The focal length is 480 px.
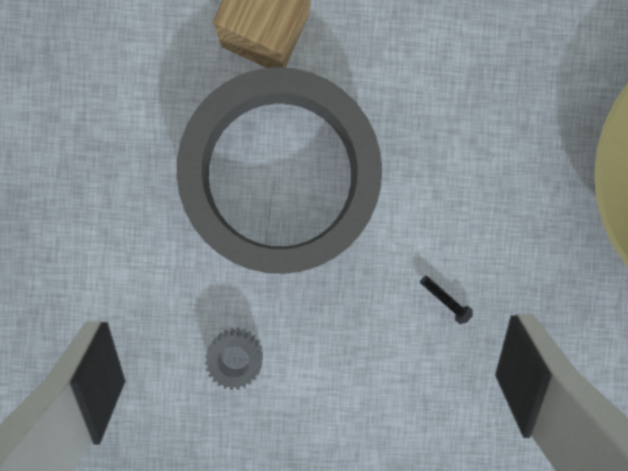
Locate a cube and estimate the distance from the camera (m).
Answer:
[262, 29], 0.218 m

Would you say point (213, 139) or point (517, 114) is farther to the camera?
point (517, 114)

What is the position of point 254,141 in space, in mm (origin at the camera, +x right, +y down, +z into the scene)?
(-32, -50, 255)

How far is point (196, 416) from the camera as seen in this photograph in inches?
10.19

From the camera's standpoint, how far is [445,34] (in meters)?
0.26

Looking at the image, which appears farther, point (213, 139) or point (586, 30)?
point (586, 30)

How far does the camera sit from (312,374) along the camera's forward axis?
0.26 meters

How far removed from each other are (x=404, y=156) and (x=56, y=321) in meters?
0.21

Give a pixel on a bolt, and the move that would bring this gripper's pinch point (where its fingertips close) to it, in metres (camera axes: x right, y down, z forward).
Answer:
(448, 300), offset (0.073, 0.004, 0.129)

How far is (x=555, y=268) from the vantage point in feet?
0.88

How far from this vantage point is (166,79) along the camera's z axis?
0.25 m

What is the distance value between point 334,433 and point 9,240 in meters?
0.20

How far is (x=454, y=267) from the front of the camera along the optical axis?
0.27m

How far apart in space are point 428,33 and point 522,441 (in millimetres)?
231

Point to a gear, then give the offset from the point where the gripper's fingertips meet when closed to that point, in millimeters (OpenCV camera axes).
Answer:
[226,372], offset (-44, 41, 121)

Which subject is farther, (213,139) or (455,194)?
(455,194)

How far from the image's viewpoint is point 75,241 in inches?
9.86

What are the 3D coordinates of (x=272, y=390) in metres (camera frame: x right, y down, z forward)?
(-0.023, 0.085, 0.261)

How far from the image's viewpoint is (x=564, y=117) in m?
0.27

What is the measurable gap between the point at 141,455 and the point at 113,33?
0.23 m
